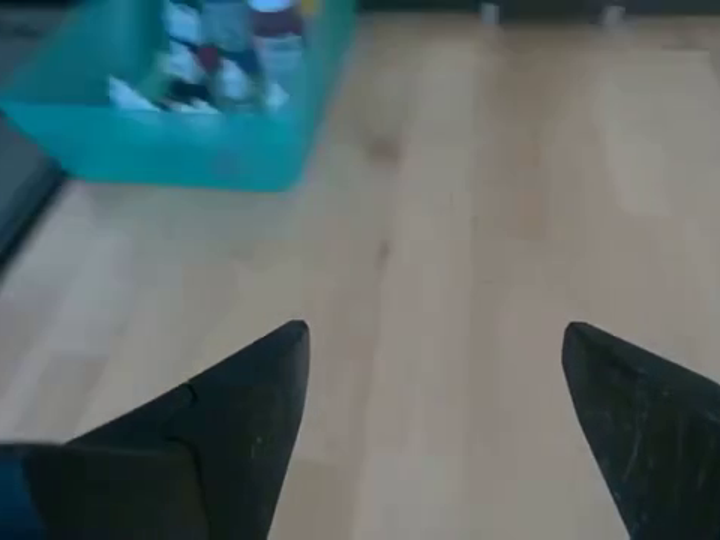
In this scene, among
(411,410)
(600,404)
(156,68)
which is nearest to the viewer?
(600,404)

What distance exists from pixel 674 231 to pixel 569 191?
66 mm

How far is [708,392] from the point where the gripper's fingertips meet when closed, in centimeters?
5.2

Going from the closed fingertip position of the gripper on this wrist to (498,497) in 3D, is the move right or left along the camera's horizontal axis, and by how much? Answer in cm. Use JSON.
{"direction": "right", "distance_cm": 4.1}

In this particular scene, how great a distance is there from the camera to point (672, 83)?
0.361 meters

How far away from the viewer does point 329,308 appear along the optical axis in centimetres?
27.2

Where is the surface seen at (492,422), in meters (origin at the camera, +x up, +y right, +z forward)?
(-0.072, 0.063, 0.225)

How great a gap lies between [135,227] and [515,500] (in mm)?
272

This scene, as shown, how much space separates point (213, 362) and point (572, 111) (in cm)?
30.2

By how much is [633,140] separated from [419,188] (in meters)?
0.158

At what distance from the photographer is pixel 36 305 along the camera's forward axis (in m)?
0.293

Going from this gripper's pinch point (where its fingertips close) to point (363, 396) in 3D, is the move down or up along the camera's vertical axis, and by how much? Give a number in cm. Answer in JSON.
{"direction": "down", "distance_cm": 4.4}

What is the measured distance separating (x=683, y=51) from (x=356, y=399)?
0.394 metres

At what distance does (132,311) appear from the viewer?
0.284 metres

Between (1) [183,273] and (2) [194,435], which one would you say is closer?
(2) [194,435]

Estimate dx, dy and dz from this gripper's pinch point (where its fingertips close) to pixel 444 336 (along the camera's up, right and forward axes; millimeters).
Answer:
(-17, 26, 146)

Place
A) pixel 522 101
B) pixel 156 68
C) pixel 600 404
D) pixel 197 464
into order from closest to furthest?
1. pixel 197 464
2. pixel 600 404
3. pixel 522 101
4. pixel 156 68

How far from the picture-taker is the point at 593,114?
0.347 m

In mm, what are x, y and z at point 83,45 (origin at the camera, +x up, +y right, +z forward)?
(163, -201, 366)

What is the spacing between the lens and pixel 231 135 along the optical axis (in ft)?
0.954

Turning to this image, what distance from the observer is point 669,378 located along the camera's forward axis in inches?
2.90

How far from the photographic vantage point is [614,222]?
286 millimetres

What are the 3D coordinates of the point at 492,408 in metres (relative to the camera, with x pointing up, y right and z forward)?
(-0.066, 0.064, 0.229)

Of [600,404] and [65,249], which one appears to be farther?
[65,249]

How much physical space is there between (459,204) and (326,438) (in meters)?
0.164

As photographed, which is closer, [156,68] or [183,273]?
[183,273]

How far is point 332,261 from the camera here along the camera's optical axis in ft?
0.954
